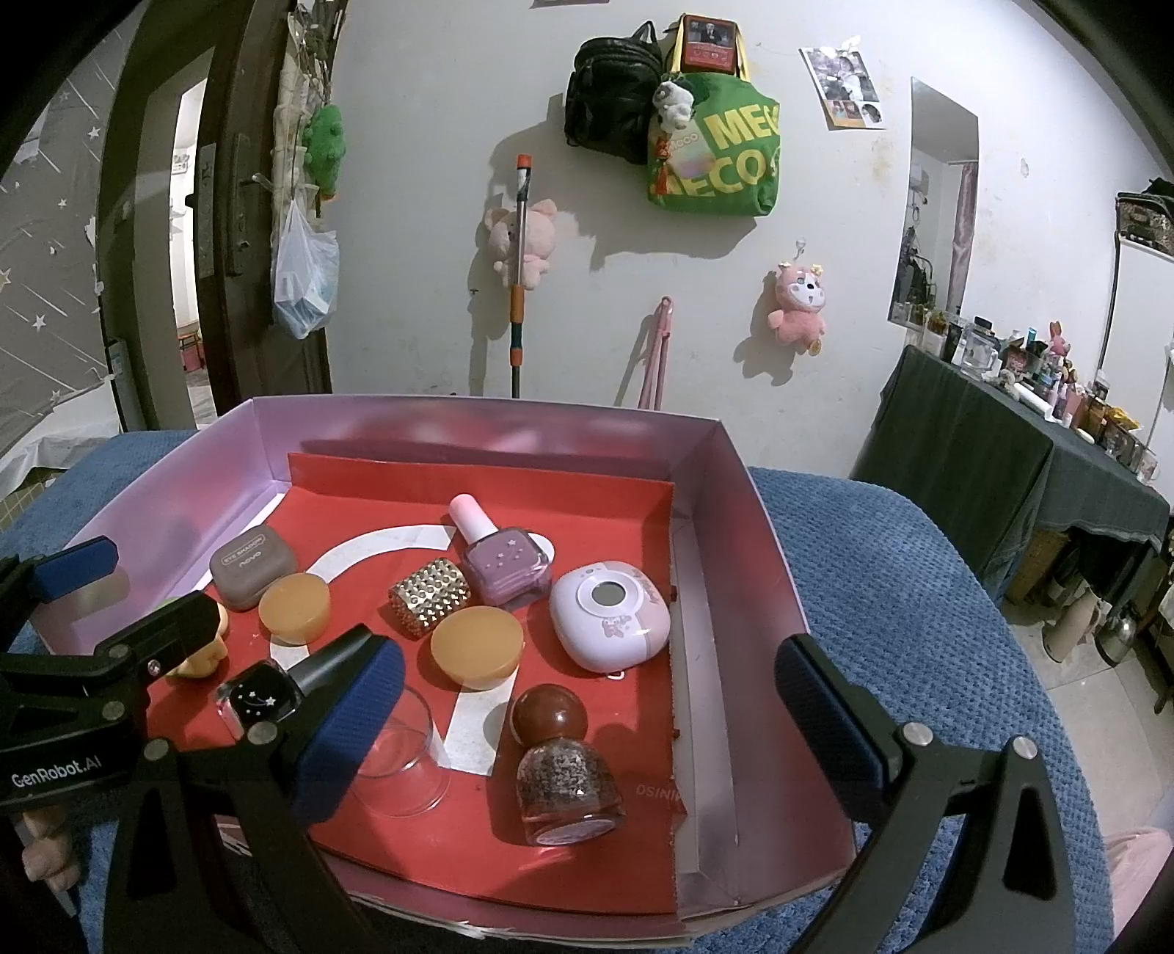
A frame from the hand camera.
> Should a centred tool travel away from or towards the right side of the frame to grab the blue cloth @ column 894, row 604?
Towards.
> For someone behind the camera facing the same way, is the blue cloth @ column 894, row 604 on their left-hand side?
No.
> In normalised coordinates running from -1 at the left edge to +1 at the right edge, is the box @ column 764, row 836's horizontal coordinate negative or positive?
Positive.
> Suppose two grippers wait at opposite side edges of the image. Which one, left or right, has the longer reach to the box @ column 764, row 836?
Left.
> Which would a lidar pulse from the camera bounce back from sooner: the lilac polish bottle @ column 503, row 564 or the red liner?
The red liner.
